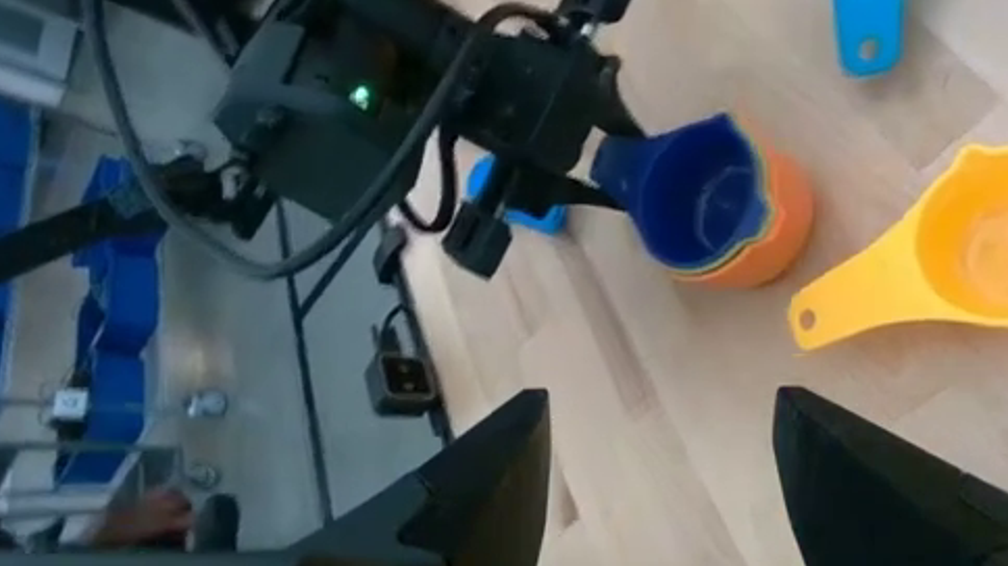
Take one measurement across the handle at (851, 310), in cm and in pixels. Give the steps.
True size ≈ 6.5 cm
Edge pixels: (796, 341), (920, 273)
Apparent size = √((920 − 796)² + (341 − 273)²) = 141 px
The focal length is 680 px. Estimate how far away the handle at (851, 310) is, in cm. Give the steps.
Distance from the camera = focal length × true size ÷ apparent size = 680 × 6.5 ÷ 141 = 31.3 cm
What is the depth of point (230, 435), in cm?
301.4
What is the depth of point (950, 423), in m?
0.293
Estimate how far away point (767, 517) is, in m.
0.344
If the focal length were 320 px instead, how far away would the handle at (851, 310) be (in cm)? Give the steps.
Distance from the camera = focal length × true size ÷ apparent size = 320 × 6.5 ÷ 141 = 14.8 cm
